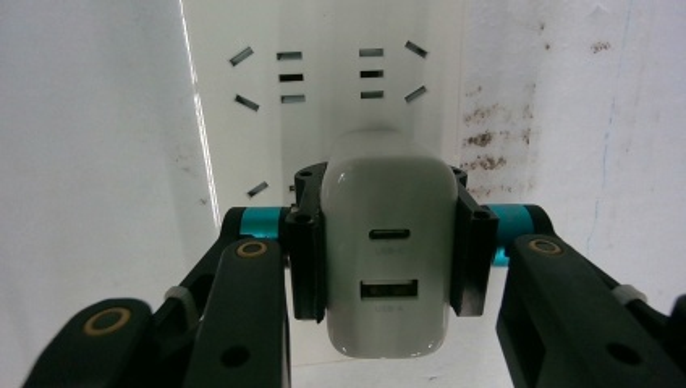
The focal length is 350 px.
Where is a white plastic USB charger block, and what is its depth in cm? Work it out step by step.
Pixel: (387, 267)
Edges: (327, 248), (452, 248)
Size in the image = 452 − 327 = 125 px
Physical size ≈ 2.9 cm
Depth = focal length × physical size / size in the image = 350 × 2.9 / 125 = 8.1 cm
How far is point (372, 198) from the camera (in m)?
0.078
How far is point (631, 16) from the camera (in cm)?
14.1
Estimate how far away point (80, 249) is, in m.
0.147
